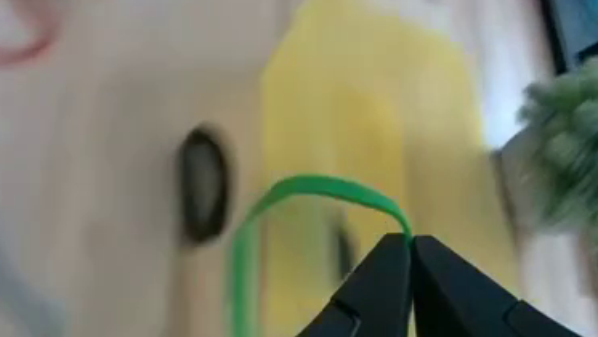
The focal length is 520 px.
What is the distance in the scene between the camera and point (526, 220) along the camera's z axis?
1.264 ft

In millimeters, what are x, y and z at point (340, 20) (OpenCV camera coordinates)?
(24, -83, 293)

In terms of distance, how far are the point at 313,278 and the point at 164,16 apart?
6.35 inches

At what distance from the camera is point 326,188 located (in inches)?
12.21

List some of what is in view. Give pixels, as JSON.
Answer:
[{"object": "green band", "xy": [281, 244]}]

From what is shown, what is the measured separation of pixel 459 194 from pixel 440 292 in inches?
12.36

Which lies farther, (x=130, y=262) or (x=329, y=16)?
(x=329, y=16)

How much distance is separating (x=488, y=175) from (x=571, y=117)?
92 millimetres

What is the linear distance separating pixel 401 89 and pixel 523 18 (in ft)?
0.942

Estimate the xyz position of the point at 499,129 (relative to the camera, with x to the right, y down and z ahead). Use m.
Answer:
(0.178, -0.035, 0.445)

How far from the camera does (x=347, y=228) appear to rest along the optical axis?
0.309m

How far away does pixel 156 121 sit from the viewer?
0.268m

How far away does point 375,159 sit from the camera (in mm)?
343

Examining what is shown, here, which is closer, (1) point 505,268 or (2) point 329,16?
(2) point 329,16

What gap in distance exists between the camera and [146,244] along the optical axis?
0.244 metres

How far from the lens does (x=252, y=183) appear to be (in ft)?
0.935

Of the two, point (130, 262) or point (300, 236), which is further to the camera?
point (300, 236)

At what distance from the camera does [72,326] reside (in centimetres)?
21.6
